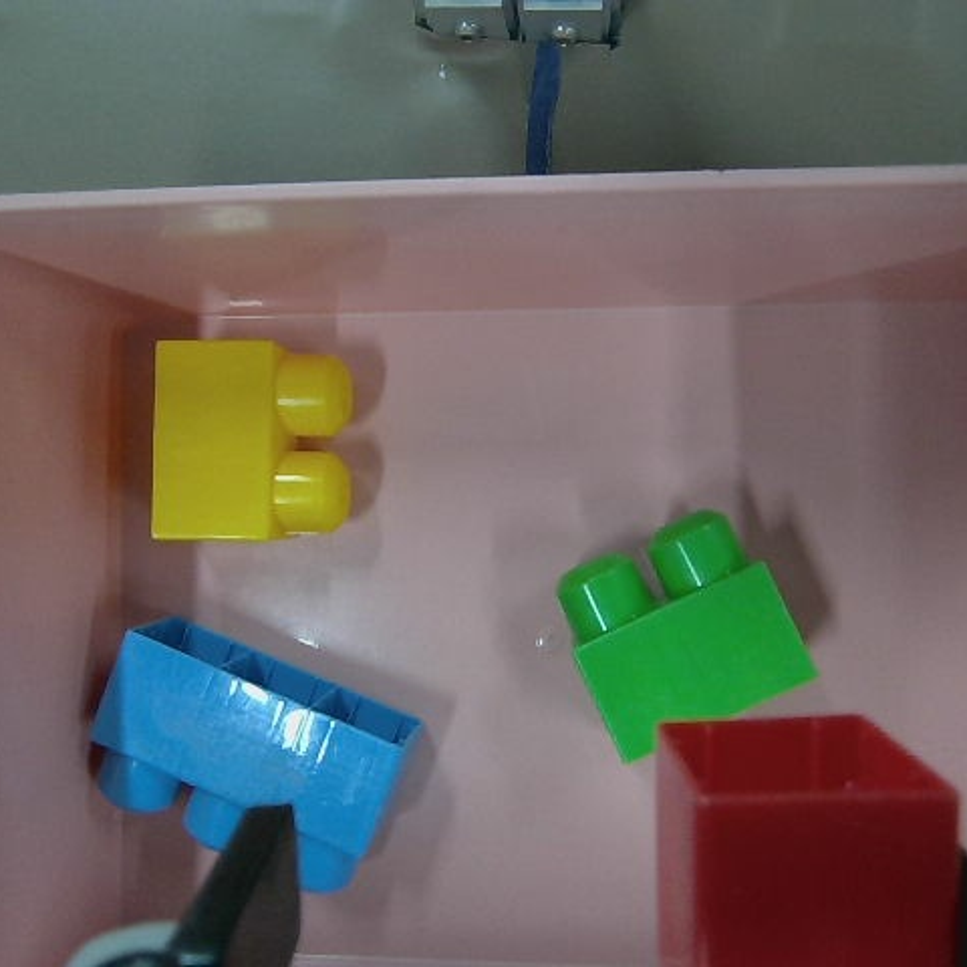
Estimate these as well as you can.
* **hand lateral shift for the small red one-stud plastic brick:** Right 2.9 centimetres.
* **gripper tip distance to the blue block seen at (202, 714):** 16.5 centimetres.
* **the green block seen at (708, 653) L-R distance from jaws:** Right 4.6 centimetres.
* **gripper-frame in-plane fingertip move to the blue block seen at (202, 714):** Left 10.6 centimetres, then down 2.4 centimetres.
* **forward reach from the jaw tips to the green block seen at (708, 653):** 11.5 centimetres.
